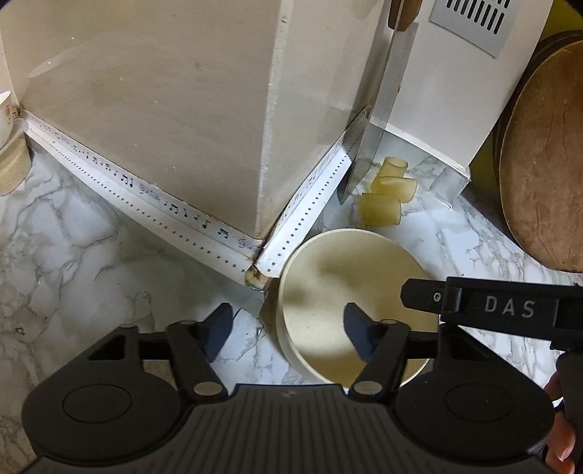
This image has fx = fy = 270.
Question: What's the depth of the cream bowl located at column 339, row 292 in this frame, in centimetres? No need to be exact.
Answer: ~20 centimetres.

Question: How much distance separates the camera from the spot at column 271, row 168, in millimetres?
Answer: ~116 millimetres.

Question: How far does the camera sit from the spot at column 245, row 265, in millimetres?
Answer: ~163 millimetres.

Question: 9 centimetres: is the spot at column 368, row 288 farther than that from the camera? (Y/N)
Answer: Y.

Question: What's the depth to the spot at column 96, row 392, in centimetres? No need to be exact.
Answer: ~5 centimetres.

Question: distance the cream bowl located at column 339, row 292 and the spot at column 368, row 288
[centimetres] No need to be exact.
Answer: ~2 centimetres.

